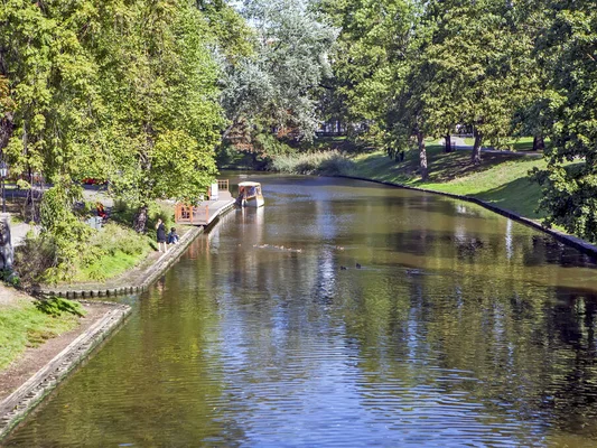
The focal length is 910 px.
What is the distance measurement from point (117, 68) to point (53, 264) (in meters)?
8.25

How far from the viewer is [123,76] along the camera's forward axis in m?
37.6

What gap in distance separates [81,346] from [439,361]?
1076 cm

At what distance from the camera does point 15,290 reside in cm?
3133

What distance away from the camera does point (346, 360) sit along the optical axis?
26.9m

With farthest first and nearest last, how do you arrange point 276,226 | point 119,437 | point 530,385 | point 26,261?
point 276,226
point 26,261
point 530,385
point 119,437

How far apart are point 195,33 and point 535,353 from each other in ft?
104

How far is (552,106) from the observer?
48.3 m

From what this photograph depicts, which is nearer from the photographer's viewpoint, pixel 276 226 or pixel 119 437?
pixel 119 437

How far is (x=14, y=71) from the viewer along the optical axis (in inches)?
1110

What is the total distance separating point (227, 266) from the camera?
147ft

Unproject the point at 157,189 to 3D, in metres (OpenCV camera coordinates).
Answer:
(-7.47, -1.81, 48.36)

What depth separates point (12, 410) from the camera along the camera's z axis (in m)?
21.6

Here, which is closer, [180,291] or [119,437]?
[119,437]

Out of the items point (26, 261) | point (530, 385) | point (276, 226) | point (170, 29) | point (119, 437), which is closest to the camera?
point (119, 437)

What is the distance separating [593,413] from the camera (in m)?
22.0

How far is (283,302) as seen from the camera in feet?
117

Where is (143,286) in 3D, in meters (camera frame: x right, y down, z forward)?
(-6.48, 2.61, 38.32)

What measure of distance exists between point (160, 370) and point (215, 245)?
27.1 metres

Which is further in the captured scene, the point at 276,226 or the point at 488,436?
the point at 276,226

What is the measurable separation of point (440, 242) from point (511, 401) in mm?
31060

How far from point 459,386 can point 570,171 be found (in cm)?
2309

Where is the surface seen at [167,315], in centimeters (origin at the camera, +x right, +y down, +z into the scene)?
(-478, 333, 3335)
